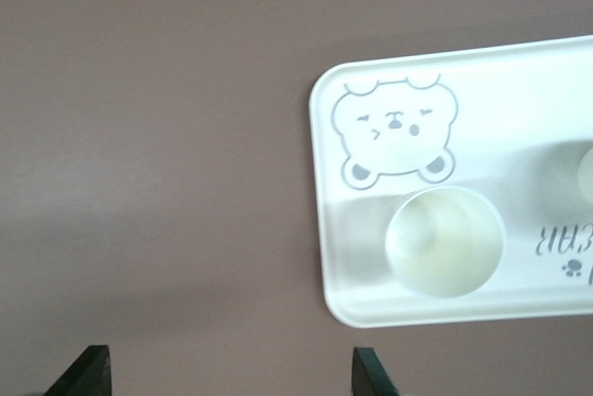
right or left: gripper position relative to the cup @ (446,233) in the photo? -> left
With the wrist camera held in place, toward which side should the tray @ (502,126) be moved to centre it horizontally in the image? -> left
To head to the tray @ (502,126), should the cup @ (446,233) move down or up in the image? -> up
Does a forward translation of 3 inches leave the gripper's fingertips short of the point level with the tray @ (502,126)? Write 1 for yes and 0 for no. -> 1
